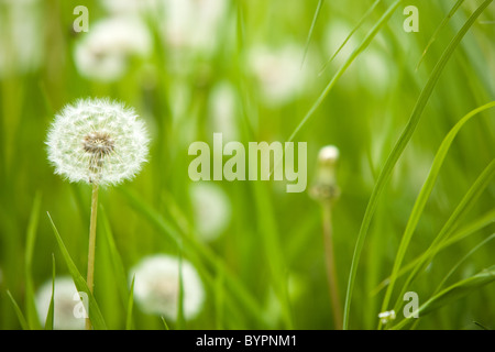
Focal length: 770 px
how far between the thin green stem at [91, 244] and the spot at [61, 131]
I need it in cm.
5.9cm.
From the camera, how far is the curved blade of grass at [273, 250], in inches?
16.4in.
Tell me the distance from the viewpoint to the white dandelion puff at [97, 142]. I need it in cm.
34.3cm.
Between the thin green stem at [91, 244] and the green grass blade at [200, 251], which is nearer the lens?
The thin green stem.
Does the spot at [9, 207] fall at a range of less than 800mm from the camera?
Yes.
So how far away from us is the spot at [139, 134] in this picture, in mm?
355mm.
